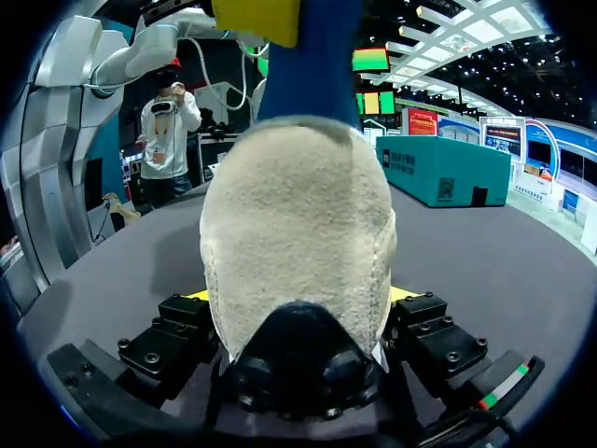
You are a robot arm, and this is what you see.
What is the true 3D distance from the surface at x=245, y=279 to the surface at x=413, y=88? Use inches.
About 298.9 in

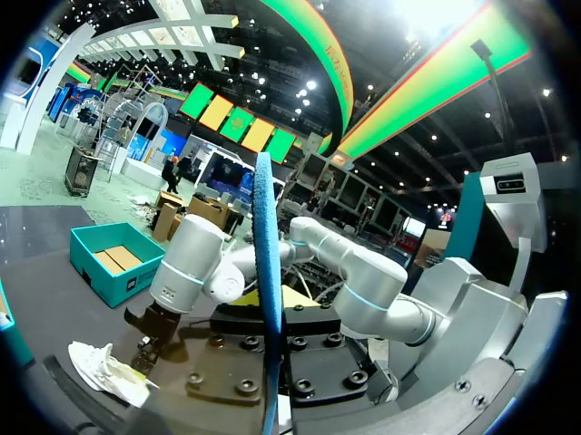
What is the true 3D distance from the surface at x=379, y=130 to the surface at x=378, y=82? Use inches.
About 53.8 in

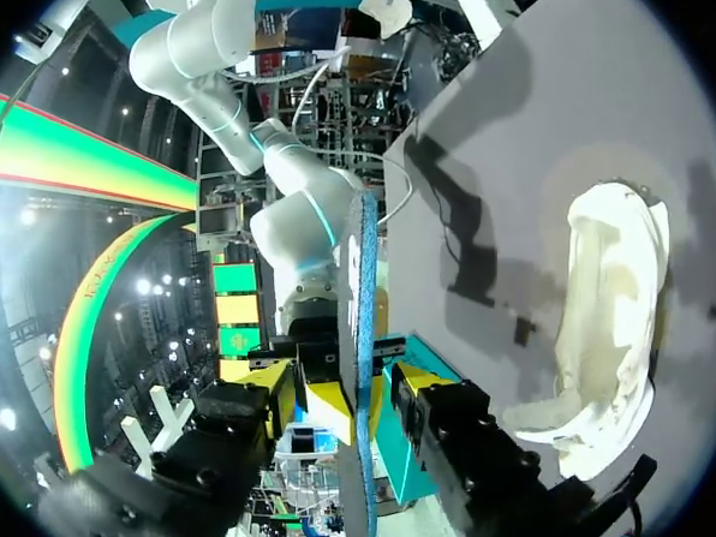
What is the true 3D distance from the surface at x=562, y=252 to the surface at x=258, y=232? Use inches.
About 15.7 in

